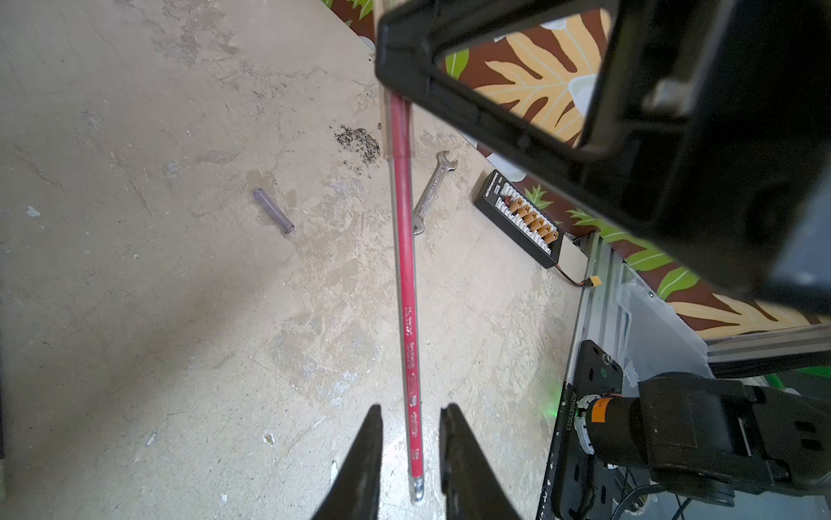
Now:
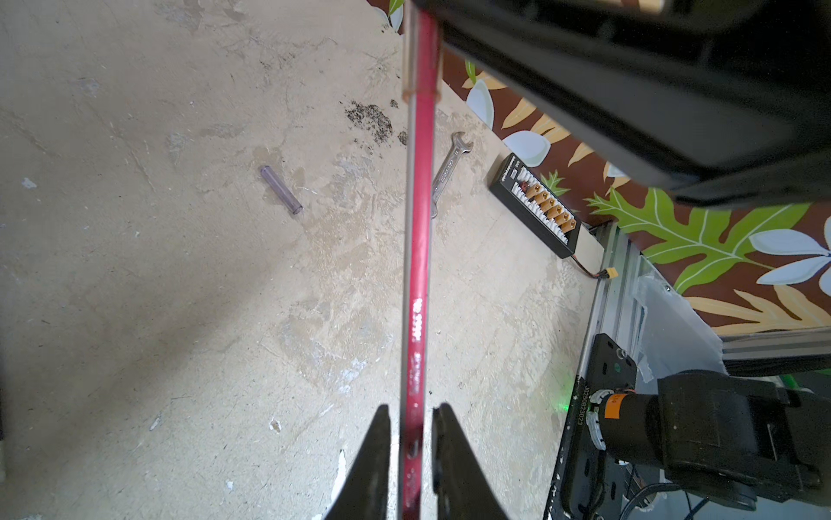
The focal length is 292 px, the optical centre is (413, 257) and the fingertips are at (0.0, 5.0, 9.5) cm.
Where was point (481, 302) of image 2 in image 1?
[469, 312]
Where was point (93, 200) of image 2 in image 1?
[94, 226]
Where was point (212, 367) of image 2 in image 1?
[207, 383]
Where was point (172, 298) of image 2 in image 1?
[168, 317]
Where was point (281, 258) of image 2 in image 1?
[273, 275]
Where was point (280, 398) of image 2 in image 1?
[273, 411]
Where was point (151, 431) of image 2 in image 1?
[147, 446]
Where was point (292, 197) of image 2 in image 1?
[284, 217]
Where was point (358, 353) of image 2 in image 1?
[349, 365]
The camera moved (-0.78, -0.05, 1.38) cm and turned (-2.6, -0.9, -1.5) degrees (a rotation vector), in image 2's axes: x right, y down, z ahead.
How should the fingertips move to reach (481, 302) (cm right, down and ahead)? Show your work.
In image 1: (469, 312)
Lens distortion: small
Corrected for the turn = (469, 312) rotated by (2.6, 0.9, 1.5) degrees = (472, 300)
Disparity in x = 472 - 481 = -9 px, too small to triangulate
Depth by eye: about 32.6 cm
Right of the camera: about 7.7 cm
Down from the camera: about 4.7 cm
From the fingertips = (right, down, depth) - fingertips = (7.7, 4.7, 32.6) - (0.0, 5.0, 9.5) = (7.7, -0.3, 23.1) cm
Would the fingertips close on that exact spot? no
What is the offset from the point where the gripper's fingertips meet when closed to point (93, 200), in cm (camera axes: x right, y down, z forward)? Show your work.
In image 1: (94, 226)
Lens distortion: small
Corrected for the turn = (94, 226) rotated by (2.6, 0.9, 1.5) degrees = (103, 205)
Disparity in x = 103 - 93 = 10 px
Pixels from centre = 103 - 413 = -310 px
Depth = (focal length * move right - pixels from centre * move ahead) / disparity = (292 * (-0.78) - (-310) * 1.38) / 10 = (-227.76 - (-427.8)) / 10 = 200.04 / 10 = 20.0 cm
Right of the camera: about -22.0 cm
Down from the camera: about -3.7 cm
From the fingertips = (right, down, depth) - fingertips = (-22.0, -3.7, 20.0) - (0.0, 5.0, 9.5) = (-22.0, -8.7, 10.5) cm
Would the fingertips close on that exact spot? no
